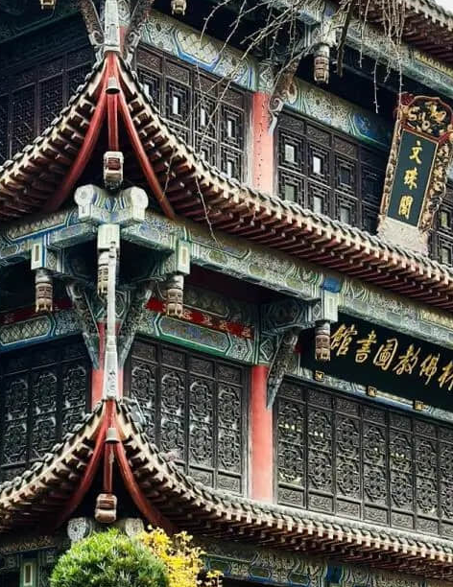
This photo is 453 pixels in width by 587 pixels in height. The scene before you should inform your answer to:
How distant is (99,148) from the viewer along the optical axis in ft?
55.1

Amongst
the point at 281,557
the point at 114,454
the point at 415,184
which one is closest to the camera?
the point at 114,454

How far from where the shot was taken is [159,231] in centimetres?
1746

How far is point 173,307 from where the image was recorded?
17.5m

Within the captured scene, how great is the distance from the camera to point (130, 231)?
1710 cm

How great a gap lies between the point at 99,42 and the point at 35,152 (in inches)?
85.9

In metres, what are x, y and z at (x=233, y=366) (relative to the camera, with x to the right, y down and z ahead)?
(0.08, 0.81, 19.39)

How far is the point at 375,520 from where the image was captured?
2074 centimetres

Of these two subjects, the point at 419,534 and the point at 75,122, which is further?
the point at 419,534

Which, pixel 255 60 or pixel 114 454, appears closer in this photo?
pixel 114 454

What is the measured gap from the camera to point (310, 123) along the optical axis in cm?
2119

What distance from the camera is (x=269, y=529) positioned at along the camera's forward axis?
17.3 metres

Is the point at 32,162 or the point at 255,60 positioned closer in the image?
the point at 32,162

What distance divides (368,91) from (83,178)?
5.97 meters

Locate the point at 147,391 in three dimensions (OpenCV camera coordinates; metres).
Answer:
(-0.82, 1.02, 18.24)

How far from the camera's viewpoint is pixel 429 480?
21818 millimetres

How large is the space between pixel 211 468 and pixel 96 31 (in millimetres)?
4747

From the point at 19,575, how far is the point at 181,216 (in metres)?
3.90

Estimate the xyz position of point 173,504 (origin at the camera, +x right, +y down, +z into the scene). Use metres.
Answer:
(-0.50, 1.96, 16.32)

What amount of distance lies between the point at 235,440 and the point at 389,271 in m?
2.62

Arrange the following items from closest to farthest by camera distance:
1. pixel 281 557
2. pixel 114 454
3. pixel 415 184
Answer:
pixel 114 454 < pixel 281 557 < pixel 415 184

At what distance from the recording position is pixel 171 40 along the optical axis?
19576 mm

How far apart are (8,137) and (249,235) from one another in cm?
302
